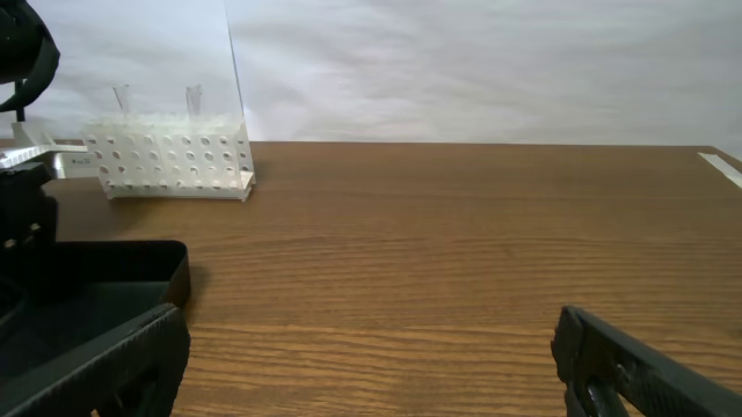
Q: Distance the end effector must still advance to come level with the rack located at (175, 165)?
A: 0.346 meters ahead.
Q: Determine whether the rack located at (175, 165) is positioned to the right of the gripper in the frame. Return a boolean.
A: false
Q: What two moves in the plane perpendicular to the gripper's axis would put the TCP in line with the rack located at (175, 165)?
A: Go 0.237 meters to the left and 0.090 meters down.
